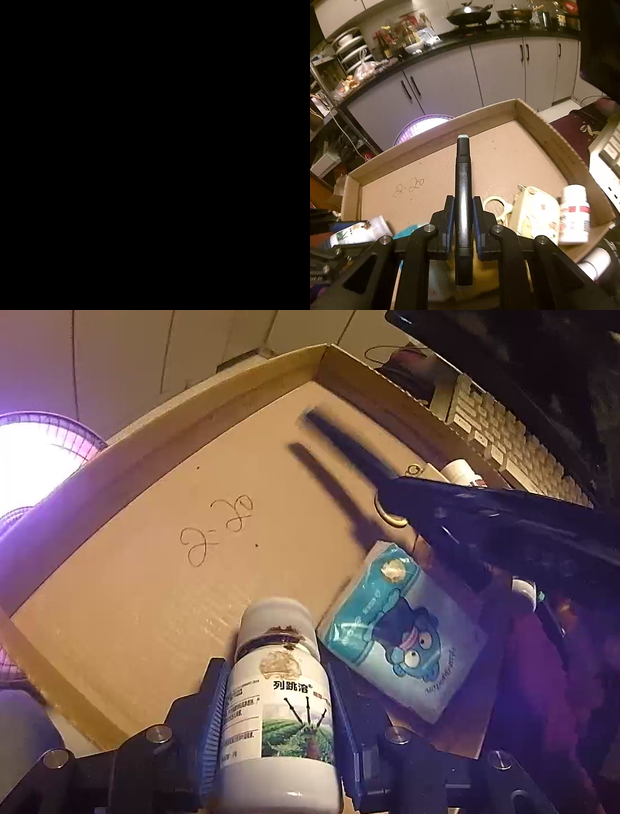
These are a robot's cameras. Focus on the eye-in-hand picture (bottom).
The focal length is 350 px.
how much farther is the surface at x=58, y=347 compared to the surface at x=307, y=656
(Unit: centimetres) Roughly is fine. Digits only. 45
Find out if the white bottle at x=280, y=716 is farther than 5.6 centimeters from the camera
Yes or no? yes
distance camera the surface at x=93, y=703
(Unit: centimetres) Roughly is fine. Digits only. 11
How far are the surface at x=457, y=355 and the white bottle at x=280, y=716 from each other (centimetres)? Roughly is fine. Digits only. 44
